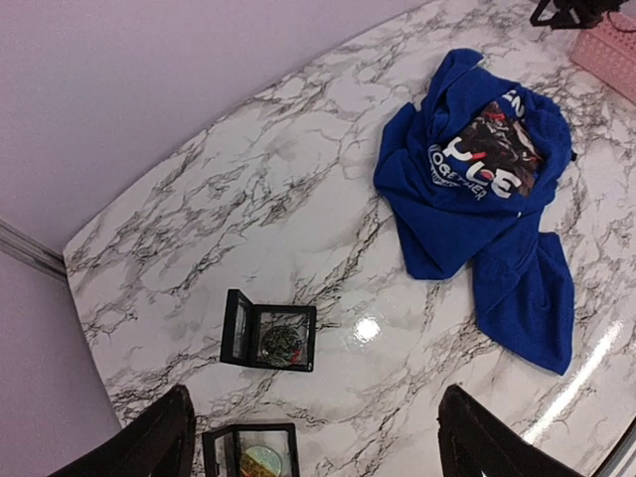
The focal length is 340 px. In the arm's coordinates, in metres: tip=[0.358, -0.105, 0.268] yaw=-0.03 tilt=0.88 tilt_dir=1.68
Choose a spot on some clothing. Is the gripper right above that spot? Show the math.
Clothing: pixel (460, 199)
Spot straight below the gripper: (354, 390)
Offset right in the image ≈ 0.124 m
Offset up in the image ≈ 0.192 m
Image right, in the arm's axes = (cos(yaw), sin(yaw)) = (cos(-0.03), sin(-0.03)) = (1.000, -0.030)
Image up, in the arm's axes = (-sin(yaw), cos(yaw)) = (0.030, 1.000)
Move = offset right × image right + offset up × image up = 0.124 × (1.000, -0.030) + 0.192 × (0.030, 1.000) = (0.130, 0.188) m
Target = tip + move = (0.358, -0.105) + (0.130, 0.188) = (0.488, 0.083) m
Length of the move = √(0.130² + 0.188²) = 0.229 m
Lined up (within 0.02 m)? 0.229 ≥ 0.02, so no
